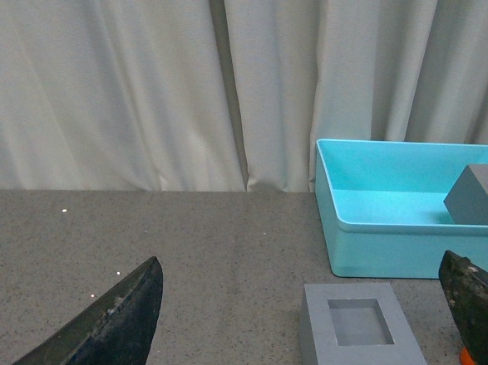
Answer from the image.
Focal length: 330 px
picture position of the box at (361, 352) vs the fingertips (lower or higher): lower
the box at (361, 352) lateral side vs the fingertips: right
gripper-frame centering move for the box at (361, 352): 7.0 centimetres to the right and 17.9 centimetres down
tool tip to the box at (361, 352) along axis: 9.8 centimetres
